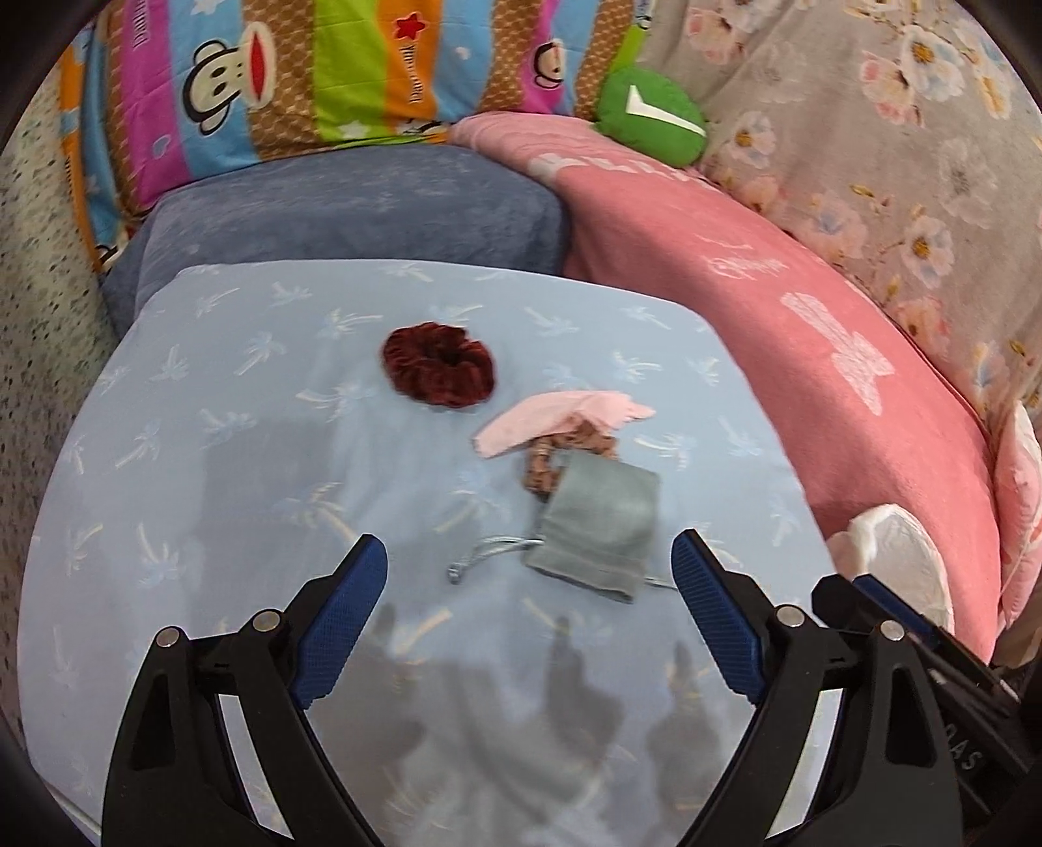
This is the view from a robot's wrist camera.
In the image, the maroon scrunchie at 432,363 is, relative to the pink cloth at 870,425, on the left.
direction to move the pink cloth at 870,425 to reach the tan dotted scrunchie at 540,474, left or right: left
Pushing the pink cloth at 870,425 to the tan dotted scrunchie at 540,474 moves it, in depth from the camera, closer
